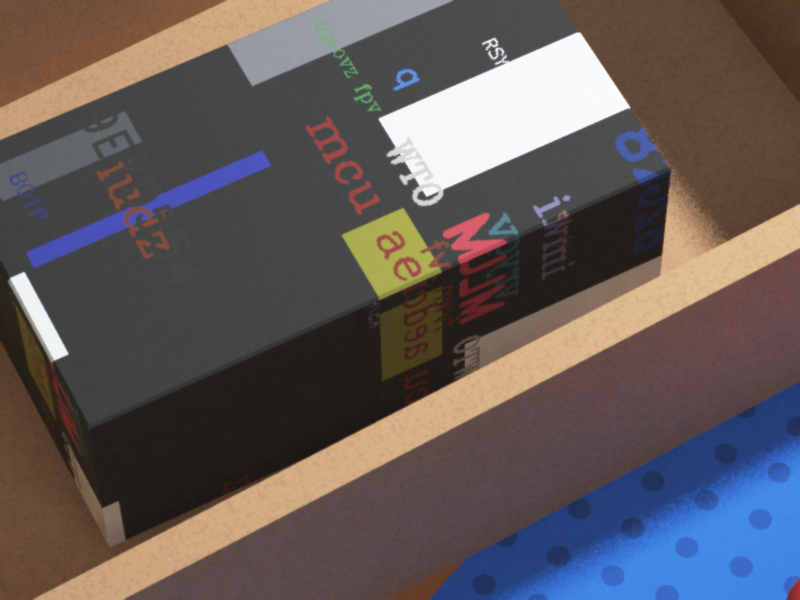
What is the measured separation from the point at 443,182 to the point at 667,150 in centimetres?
10.5

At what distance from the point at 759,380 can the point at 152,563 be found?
18.6cm

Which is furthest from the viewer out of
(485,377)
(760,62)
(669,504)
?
(760,62)

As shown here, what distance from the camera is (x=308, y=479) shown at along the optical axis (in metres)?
0.825

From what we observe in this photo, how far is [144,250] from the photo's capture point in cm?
86.7

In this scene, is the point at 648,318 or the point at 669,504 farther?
the point at 669,504

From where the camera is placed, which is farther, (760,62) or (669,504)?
(760,62)

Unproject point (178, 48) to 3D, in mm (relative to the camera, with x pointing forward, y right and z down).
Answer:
(980, -64, -72)

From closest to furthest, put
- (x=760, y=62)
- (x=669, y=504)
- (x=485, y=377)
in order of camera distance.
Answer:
(x=485, y=377) → (x=669, y=504) → (x=760, y=62)

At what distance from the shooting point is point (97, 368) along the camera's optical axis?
0.849 m

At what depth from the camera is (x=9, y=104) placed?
97.0cm

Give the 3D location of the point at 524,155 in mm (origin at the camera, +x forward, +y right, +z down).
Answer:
(881, 32, -37)

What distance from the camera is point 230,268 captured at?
0.864 m

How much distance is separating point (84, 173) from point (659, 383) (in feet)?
0.518

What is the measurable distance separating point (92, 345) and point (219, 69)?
89mm

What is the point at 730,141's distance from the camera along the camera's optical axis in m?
0.961

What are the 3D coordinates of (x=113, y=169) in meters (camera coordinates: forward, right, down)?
(0.880, -0.074, -0.034)

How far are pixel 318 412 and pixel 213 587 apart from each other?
7.8cm

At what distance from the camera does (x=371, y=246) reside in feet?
2.845

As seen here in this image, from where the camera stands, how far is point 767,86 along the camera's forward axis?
0.970 metres

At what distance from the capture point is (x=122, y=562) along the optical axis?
81.4 cm

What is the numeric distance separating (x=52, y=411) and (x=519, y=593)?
0.430ft
